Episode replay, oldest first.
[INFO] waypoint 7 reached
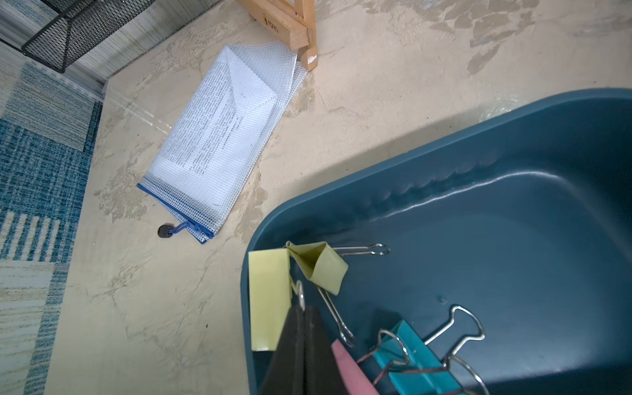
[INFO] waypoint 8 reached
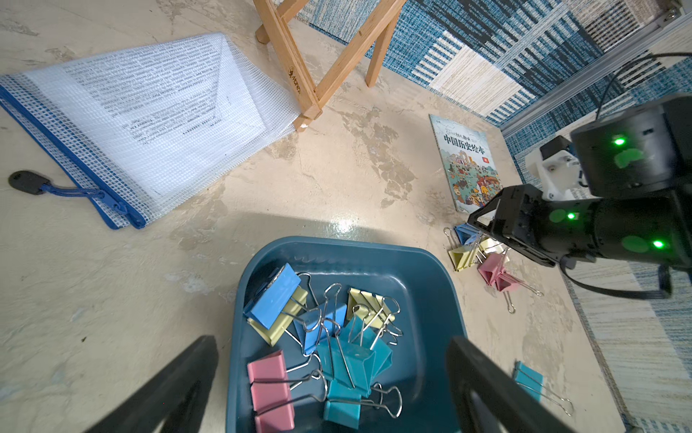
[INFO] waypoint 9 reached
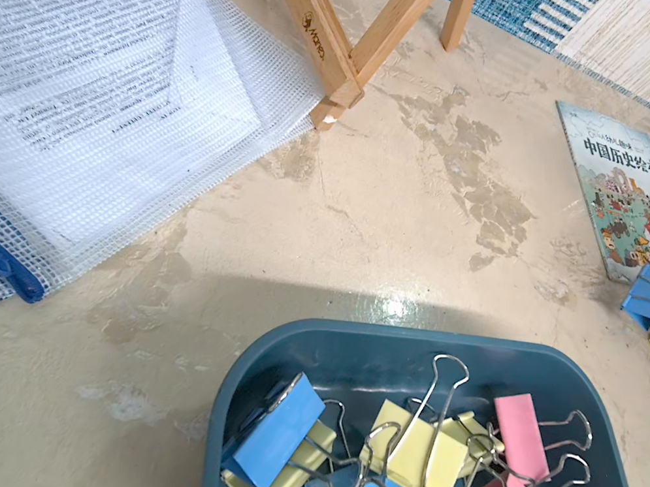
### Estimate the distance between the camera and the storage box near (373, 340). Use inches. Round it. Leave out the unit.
8

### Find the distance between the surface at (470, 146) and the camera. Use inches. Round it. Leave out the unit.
17

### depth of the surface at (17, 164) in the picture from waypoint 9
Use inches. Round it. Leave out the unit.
10

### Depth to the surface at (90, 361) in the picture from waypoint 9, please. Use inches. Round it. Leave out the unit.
9

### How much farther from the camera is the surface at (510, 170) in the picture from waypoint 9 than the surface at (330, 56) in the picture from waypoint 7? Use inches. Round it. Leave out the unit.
7

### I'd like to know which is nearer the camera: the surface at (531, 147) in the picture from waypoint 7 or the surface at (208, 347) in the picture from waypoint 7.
surface at (531, 147) in the picture from waypoint 7

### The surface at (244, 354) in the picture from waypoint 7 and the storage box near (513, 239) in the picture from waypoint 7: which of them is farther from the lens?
surface at (244, 354) in the picture from waypoint 7

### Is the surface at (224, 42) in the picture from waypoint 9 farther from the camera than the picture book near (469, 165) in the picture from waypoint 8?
no

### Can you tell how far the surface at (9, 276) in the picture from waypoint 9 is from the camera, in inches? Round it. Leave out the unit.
9

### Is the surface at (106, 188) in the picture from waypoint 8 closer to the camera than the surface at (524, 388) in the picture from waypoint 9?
yes

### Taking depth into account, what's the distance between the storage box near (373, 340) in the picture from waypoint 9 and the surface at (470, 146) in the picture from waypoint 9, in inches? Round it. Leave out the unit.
11

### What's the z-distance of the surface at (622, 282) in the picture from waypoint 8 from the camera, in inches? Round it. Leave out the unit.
21

